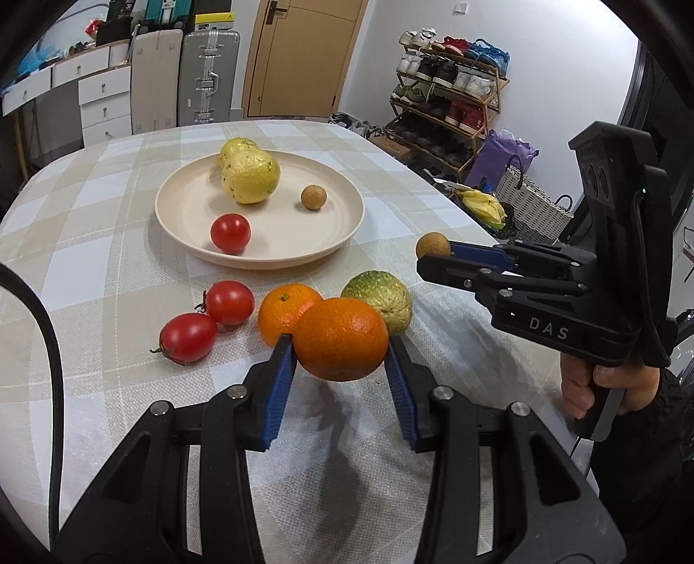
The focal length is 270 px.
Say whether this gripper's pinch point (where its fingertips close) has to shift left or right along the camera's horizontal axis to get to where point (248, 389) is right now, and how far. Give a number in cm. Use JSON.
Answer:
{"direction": "left", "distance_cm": 3.0}

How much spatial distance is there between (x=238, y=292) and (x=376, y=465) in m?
0.152

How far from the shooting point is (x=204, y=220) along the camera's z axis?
260mm

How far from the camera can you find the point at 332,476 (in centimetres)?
12.9

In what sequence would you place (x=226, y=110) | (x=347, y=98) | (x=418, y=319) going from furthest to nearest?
(x=347, y=98) > (x=226, y=110) > (x=418, y=319)

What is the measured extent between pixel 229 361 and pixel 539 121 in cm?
196.5

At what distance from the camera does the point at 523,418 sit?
0.056 meters

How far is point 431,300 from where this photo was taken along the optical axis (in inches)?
10.18

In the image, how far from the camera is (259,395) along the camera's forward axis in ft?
0.248

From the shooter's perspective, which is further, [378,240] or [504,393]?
[378,240]

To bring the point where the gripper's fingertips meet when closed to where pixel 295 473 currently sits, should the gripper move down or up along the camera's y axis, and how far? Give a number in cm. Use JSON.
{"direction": "down", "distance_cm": 8.7}

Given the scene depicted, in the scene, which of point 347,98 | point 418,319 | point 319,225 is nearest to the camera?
point 418,319

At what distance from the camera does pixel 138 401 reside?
125mm

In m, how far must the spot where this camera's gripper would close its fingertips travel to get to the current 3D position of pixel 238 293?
0.089

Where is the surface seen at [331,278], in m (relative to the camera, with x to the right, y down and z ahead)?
(-0.008, 0.006, 0.250)

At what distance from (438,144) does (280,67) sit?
170.6cm

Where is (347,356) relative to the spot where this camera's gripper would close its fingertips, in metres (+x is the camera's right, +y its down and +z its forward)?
(0.003, 0.000, -0.023)

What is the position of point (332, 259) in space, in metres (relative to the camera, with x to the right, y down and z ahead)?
(-0.007, -0.013, 0.268)

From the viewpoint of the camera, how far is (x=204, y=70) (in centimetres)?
118.3

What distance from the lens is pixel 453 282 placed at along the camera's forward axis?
153 millimetres

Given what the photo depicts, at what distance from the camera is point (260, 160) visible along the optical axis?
257 millimetres

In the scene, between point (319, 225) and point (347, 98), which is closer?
point (319, 225)

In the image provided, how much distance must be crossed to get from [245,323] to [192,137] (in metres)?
0.448

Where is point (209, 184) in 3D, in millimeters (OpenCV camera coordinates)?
(-170, -115, 304)

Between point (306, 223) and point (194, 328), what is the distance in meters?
0.179

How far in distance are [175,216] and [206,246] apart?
0.059 m
